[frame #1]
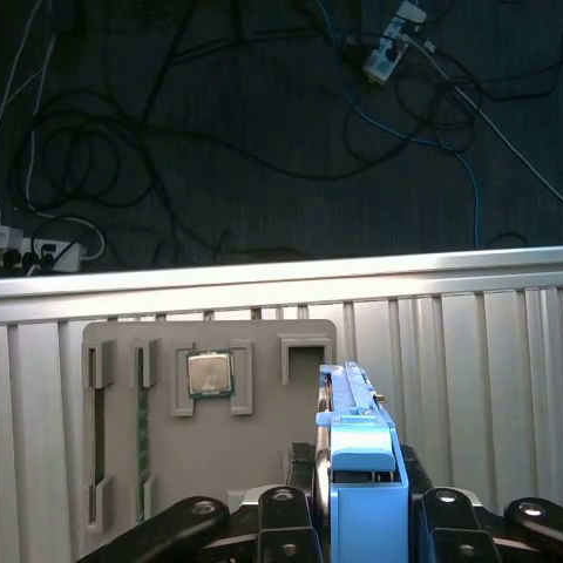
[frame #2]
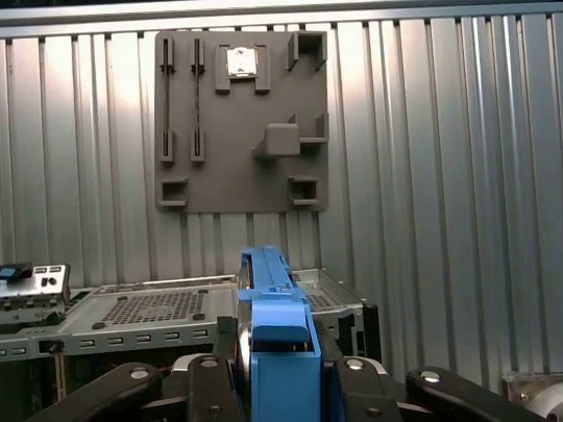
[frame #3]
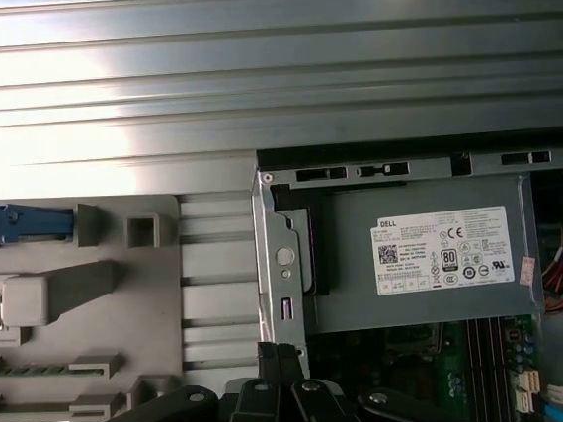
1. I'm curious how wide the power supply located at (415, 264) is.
78 mm.
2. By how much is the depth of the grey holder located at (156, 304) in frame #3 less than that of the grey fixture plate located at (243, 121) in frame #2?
127 mm.
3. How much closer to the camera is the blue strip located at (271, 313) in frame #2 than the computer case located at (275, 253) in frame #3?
78 mm.
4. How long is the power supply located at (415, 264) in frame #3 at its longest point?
120 mm.
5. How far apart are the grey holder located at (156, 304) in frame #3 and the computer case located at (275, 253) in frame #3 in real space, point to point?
203 mm.
